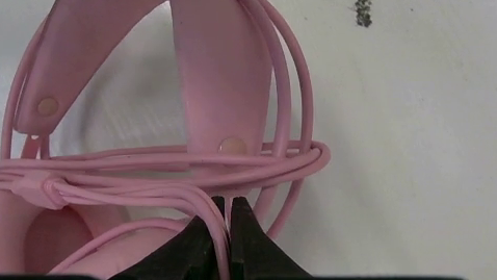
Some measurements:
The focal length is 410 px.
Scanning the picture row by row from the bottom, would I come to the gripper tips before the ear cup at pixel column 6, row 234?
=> No
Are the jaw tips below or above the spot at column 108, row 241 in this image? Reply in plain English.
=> In the image, the jaw tips are above the spot at column 108, row 241.
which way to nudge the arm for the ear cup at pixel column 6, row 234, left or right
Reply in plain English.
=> Left!
